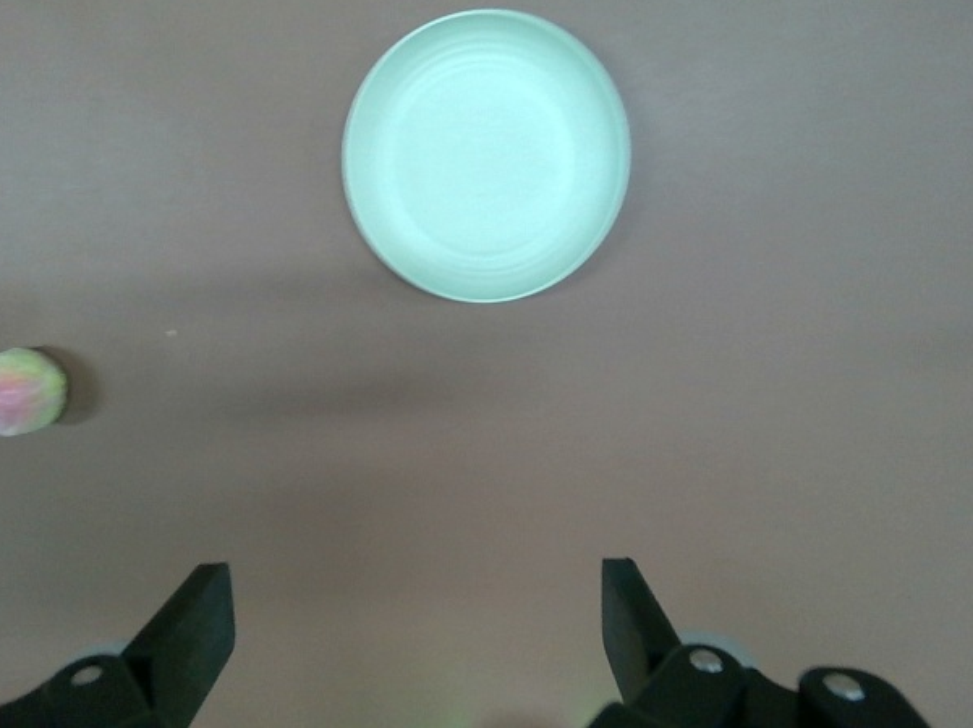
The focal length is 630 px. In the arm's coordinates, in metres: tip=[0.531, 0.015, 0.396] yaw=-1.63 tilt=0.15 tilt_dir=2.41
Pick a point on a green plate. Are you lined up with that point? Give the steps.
Green plate: at (488, 154)
Going straight down, the gripper lands at: (483, 307)
Offset right in the picture ≈ 0.004 m
Offset up in the picture ≈ 0.127 m
Picture right, in the arm's axes = (cos(yaw), sin(yaw)) = (cos(-1.63), sin(-1.63)) = (-0.059, -0.998)
Picture up, in the arm's axes = (-sin(yaw), cos(yaw)) = (0.998, -0.059)
Move = offset right * picture right + offset up * picture up = 0.004 * (-0.059, -0.998) + 0.127 * (0.998, -0.059) = (0.127, -0.011) m
New position = tip + move = (0.531, 0.015) + (0.127, -0.011) = (0.658, 0.004) m
Distance to move = sqrt(0.127^2 + (-0.011)^2) = 0.127 m
Lined up (within 0.02 m)? 0.127 >= 0.02, so no
